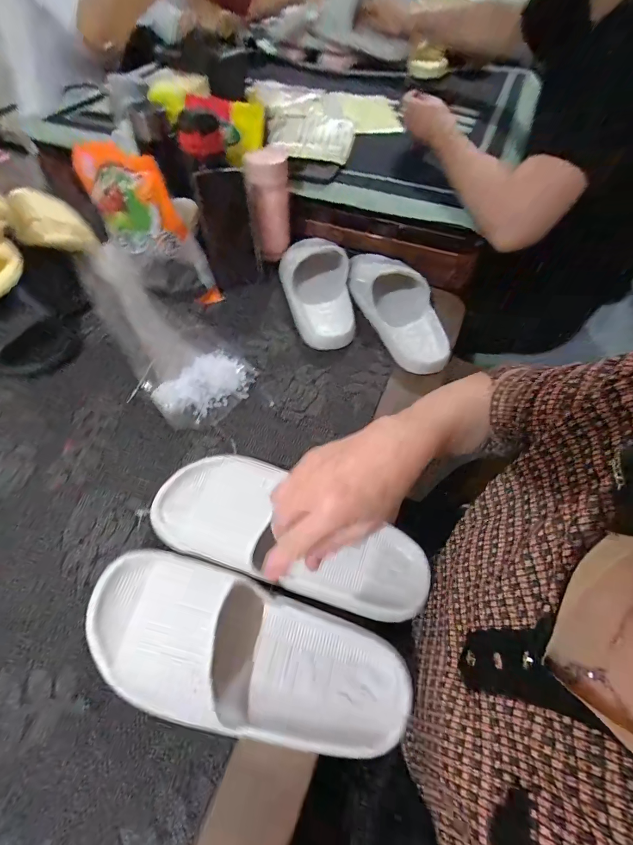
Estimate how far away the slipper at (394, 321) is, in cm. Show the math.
Edge pixels: (362, 254), (441, 371)
Real size across the view ≈ 21.5 cm
Apparent size = √((441 - 362)² + (371 - 254)²) = 141 px
Focal length ≈ 360 px
Distance = focal length × real size / apparent size = 360 × 21.5 / 141 = 54.9 cm
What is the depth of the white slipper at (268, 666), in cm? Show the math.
Edge pixels: (87, 608), (409, 716)
Real size across the view ≈ 28.6 cm
Apparent size = √((409 - 87)² + (716 - 608)²) = 340 px
Distance = focal length × real size / apparent size = 360 × 28.6 / 340 = 30.3 cm
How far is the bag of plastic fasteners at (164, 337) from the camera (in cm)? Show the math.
Edge pixels: (74, 256), (236, 404)
Real size across the view ≈ 32.9 cm
Apparent size = √((236 - 74)² + (404 - 256)²) = 219 px
Distance = focal length × real size / apparent size = 360 × 32.9 / 219 = 54.1 cm
